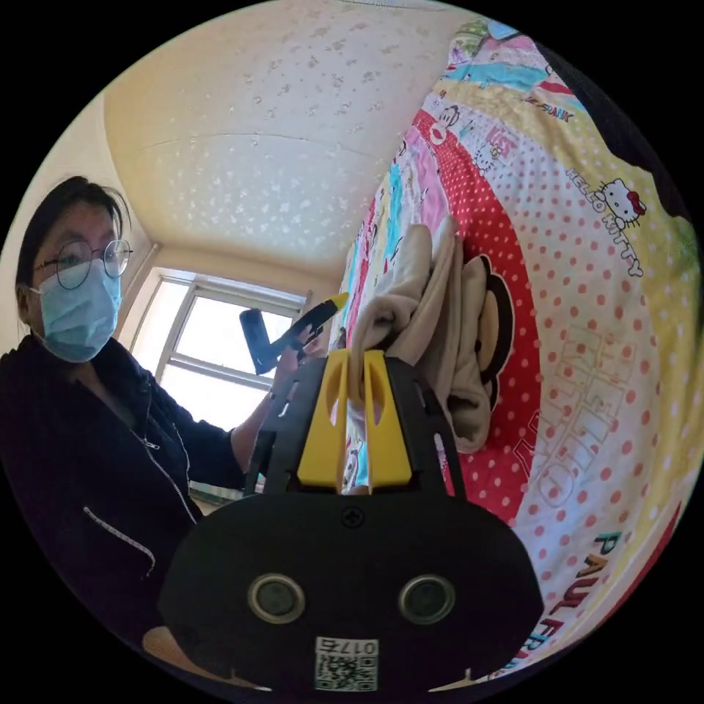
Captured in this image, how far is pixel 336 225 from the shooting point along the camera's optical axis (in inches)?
47.34

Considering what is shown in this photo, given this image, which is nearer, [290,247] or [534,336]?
[534,336]

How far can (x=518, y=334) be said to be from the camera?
13.3cm

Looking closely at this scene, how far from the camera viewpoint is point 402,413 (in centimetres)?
7.8

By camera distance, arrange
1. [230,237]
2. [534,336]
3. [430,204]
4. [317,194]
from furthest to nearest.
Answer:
1. [230,237]
2. [317,194]
3. [430,204]
4. [534,336]

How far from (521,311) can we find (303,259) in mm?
1743

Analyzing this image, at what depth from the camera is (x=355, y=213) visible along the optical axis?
108.4 cm

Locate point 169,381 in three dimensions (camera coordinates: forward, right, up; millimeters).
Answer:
(1379, -1614, -195)

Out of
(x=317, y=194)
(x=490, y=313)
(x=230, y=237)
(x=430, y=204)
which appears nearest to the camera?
(x=490, y=313)

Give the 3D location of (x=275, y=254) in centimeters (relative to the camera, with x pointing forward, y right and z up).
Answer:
(154.9, -65.4, 89.5)

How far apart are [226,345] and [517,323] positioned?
1948 mm

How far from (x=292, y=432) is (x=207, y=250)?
7.354 feet

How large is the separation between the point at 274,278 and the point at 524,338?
187.0cm

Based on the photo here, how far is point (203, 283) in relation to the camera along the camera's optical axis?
1598mm

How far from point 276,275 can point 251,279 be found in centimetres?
22.6

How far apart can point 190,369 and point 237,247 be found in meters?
1.14

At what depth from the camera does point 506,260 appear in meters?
0.15

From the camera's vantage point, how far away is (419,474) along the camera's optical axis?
0.06 metres

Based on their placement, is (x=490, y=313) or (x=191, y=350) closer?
(x=490, y=313)

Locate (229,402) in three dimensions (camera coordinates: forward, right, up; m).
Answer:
(1.498, -1.006, -0.356)

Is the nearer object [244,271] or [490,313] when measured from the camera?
[490,313]

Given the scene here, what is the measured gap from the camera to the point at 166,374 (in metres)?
1.39

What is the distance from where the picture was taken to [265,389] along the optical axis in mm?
1591
